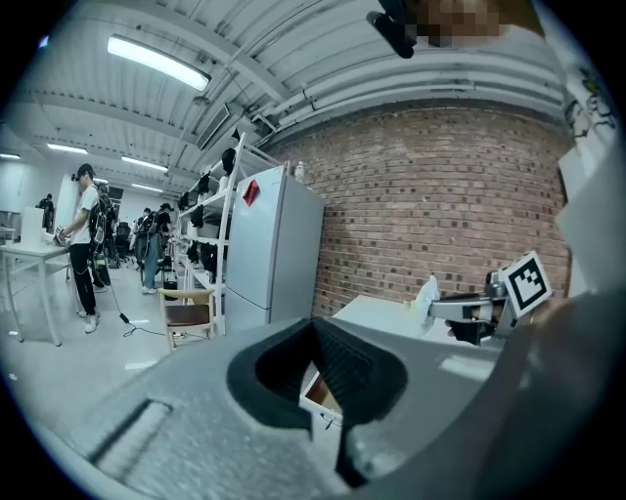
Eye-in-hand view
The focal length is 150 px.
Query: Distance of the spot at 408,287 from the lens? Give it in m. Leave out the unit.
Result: 0.910
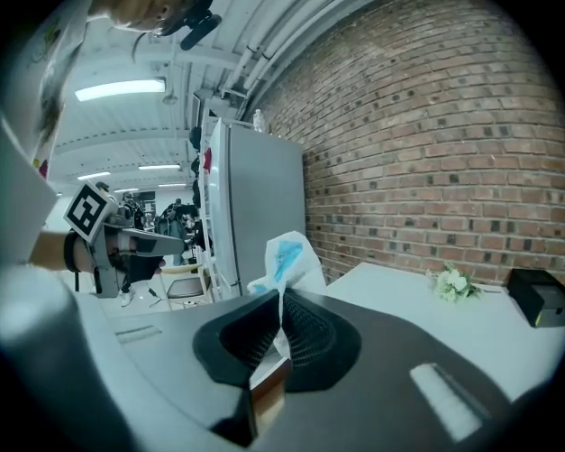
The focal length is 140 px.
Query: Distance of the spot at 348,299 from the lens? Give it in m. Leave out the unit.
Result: 0.408
